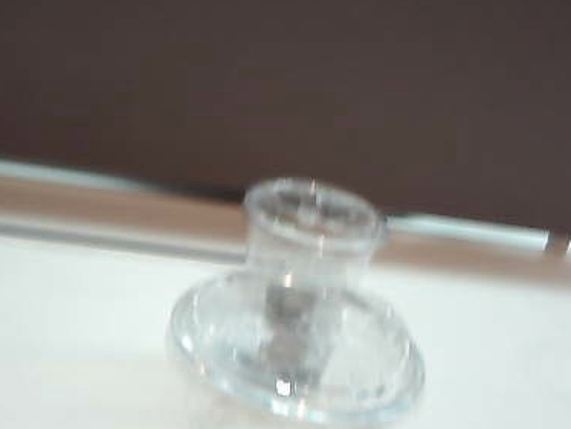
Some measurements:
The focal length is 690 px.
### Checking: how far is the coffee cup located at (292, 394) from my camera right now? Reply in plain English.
The camera is separated from the coffee cup located at (292, 394) by 22.2 centimeters.

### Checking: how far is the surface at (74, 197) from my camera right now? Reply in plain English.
The camera is separated from the surface at (74, 197) by 69.4 centimeters.

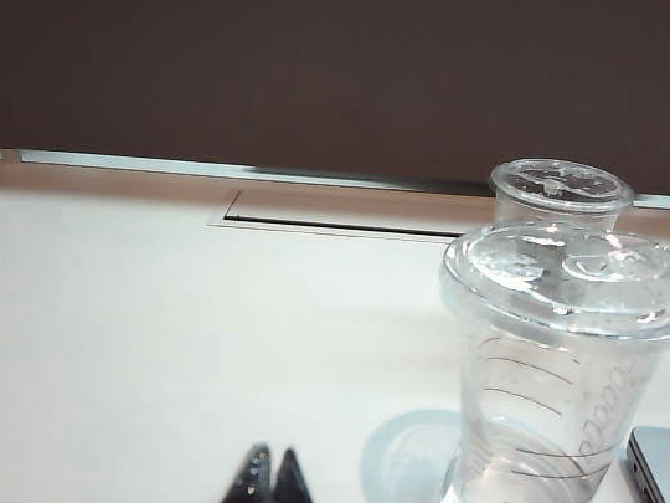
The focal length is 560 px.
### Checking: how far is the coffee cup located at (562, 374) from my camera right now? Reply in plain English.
The camera is separated from the coffee cup located at (562, 374) by 21.3 centimeters.

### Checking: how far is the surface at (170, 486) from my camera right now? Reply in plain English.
The camera is separated from the surface at (170, 486) by 30.0 centimeters.

